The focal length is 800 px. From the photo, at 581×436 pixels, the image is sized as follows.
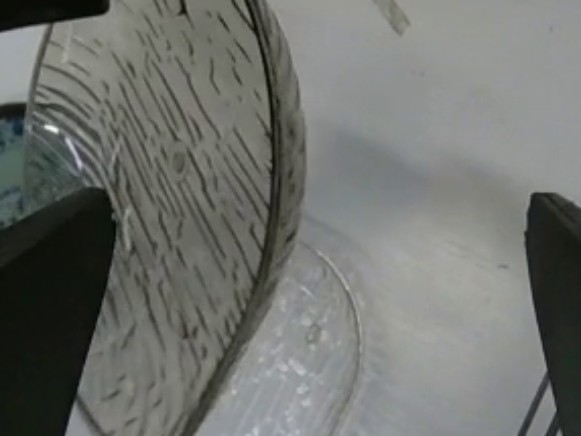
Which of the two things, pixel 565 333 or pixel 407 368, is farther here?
pixel 407 368

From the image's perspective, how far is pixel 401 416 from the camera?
15.20 inches

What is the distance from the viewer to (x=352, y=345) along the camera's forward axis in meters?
0.401

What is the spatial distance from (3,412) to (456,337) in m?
0.298

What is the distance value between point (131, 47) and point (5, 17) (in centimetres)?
4.2

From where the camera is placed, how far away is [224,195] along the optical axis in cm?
20.9

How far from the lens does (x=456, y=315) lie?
384 mm

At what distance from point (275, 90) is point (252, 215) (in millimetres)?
32

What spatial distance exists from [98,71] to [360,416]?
21.7 centimetres

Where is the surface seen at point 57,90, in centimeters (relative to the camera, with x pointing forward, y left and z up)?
(27.4, 7.9, 4.4)

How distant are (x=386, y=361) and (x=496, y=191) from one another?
0.320 ft

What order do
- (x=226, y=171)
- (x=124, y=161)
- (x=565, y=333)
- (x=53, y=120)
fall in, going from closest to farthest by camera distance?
(x=565, y=333) < (x=226, y=171) < (x=124, y=161) < (x=53, y=120)

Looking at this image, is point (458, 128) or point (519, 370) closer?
point (519, 370)

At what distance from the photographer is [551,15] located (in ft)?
1.280

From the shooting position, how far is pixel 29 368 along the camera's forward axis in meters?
0.117

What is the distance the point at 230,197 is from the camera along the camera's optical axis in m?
0.208

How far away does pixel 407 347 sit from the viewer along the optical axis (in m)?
0.391

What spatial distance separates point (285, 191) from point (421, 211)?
218 mm

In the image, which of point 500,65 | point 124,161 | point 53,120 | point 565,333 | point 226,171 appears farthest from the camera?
point 500,65

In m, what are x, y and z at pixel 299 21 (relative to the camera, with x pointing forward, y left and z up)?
(0.446, -0.005, 0.112)

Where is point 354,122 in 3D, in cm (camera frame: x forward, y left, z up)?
(42.2, -3.4, 5.1)

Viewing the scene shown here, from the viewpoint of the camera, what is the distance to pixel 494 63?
0.398m

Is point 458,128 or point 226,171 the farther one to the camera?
point 458,128
